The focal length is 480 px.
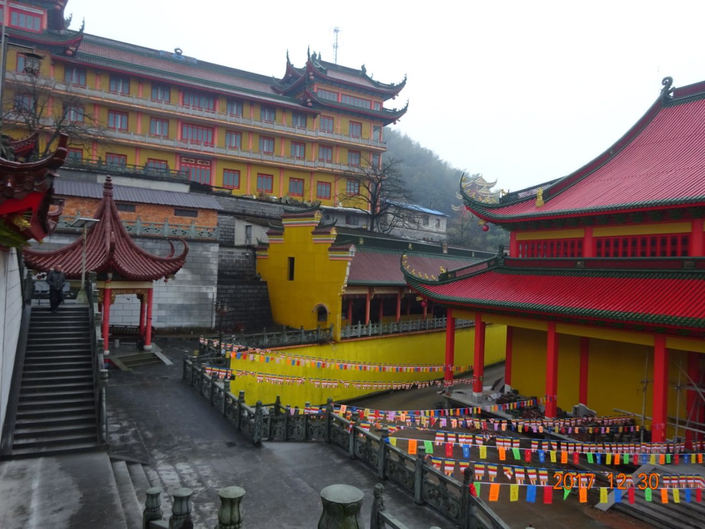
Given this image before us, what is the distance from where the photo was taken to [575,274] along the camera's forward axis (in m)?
17.2

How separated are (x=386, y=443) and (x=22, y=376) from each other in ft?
29.5

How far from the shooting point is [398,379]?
27.7 metres

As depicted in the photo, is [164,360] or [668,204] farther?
[164,360]

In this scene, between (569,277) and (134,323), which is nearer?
(569,277)

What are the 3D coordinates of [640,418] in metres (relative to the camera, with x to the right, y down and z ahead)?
(9.32, 4.98, 15.67)

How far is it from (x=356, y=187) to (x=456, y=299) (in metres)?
34.4

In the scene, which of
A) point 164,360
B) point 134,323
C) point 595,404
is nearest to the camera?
point 595,404

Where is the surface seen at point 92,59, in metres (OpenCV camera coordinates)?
(-21.35, -16.79, 39.72)

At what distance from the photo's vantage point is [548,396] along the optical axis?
1661 cm

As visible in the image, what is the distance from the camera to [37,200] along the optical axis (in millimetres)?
6414

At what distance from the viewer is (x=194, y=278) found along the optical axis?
27.7m

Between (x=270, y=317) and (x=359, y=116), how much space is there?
29.9 meters

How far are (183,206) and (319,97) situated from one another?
26.5m

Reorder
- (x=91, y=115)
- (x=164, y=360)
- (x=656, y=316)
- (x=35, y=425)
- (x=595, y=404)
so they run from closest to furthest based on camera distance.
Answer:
(x=35, y=425) < (x=656, y=316) < (x=595, y=404) < (x=164, y=360) < (x=91, y=115)

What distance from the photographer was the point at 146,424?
13.2 m

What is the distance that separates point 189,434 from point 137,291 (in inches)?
366

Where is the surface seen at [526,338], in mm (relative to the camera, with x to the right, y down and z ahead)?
(7146, 3014, 19844)

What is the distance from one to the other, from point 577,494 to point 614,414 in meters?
4.02

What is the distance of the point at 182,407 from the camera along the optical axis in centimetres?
1484

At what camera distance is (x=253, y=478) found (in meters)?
10.3

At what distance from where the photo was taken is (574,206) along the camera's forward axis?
17453mm
